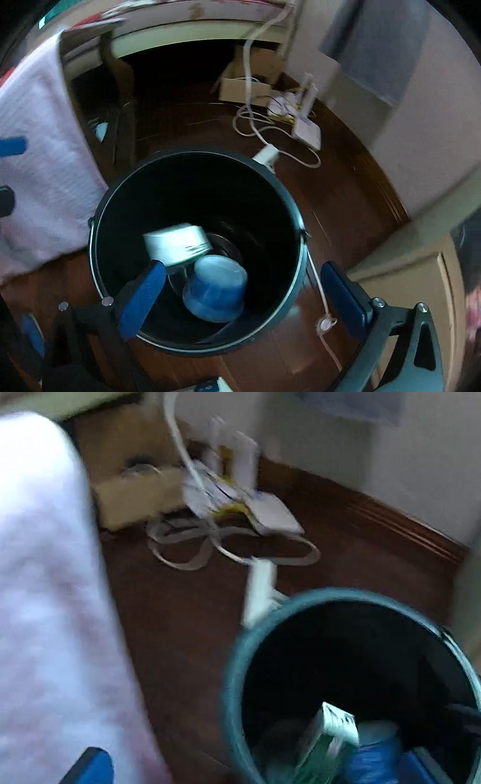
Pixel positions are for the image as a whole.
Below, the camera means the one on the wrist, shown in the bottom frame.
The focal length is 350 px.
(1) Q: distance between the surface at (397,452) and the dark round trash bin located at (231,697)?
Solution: ~70.8 centimetres
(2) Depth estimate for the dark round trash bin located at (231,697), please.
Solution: ~24.7 centimetres
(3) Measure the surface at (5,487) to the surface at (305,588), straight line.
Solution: ~62.0 centimetres
